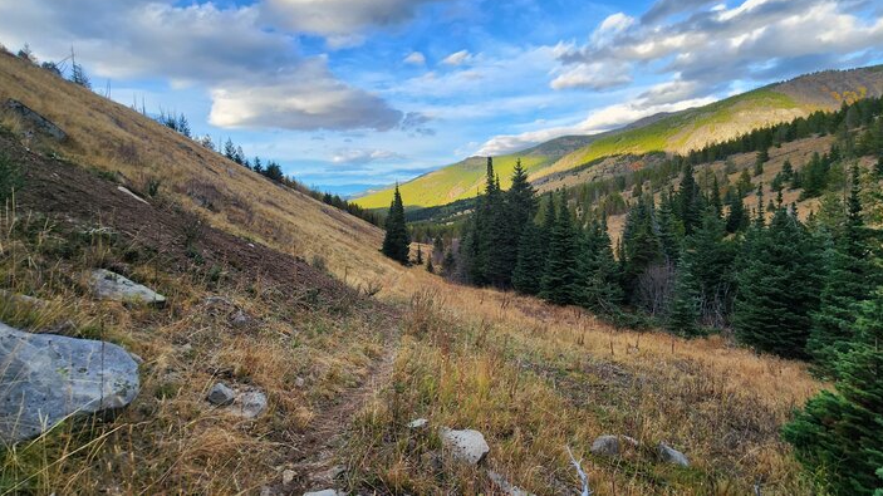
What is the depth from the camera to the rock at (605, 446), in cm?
501.6
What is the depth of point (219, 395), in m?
4.070
